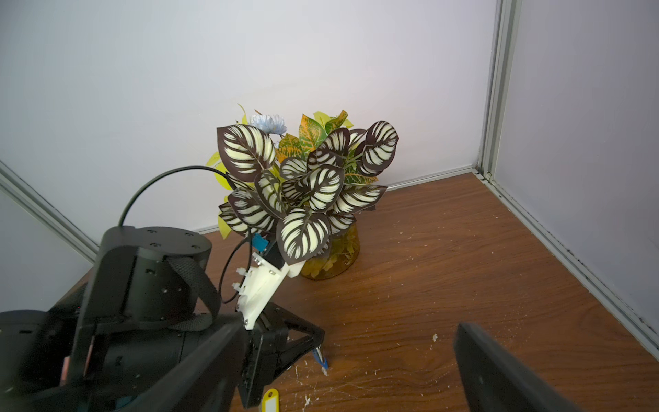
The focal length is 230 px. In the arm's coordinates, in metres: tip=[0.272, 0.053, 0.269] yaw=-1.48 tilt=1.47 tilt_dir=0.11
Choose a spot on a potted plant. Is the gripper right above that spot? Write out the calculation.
Potted plant: at (303, 183)
Going straight down, the gripper lands: below the image
Offset right in the image ~ -0.048 m
Offset up in the image ~ 0.173 m
Image right, in the arm's axes = (cos(yaw), sin(yaw)) = (cos(-1.48), sin(-1.48)) = (0.091, -0.996)
Image up, in the arm's axes = (-sin(yaw), cos(yaw)) = (0.996, 0.091)
Move = offset right * image right + offset up * image up = -0.048 * (0.091, -0.996) + 0.173 * (0.996, 0.091) = (0.168, 0.064) m
Goal = tip + move = (0.272, 0.053) + (0.168, 0.064) = (0.440, 0.117) m
Length of the move = sqrt(0.168**2 + 0.064**2) = 0.180 m
Lined up (within 0.02 m)? 0.180 >= 0.02, so no
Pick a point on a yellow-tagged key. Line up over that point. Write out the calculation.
Yellow-tagged key: at (271, 398)
Going straight down, the gripper lands: below the image
Offset right in the image ~ -0.165 m
Offset up in the image ~ 0.080 m
Image right, in the arm's axes = (cos(yaw), sin(yaw)) = (cos(-1.48), sin(-1.48)) = (0.091, -0.996)
Image up, in the arm's axes = (-sin(yaw), cos(yaw)) = (0.996, 0.091)
Move = offset right * image right + offset up * image up = -0.165 * (0.091, -0.996) + 0.080 * (0.996, 0.091) = (0.065, 0.172) m
Goal = tip + move = (0.272, 0.053) + (0.065, 0.172) = (0.337, 0.225) m
Length of the move = sqrt(0.065**2 + 0.172**2) = 0.184 m
Lined up before the move (within 0.02 m)? 0.184 >= 0.02, so no
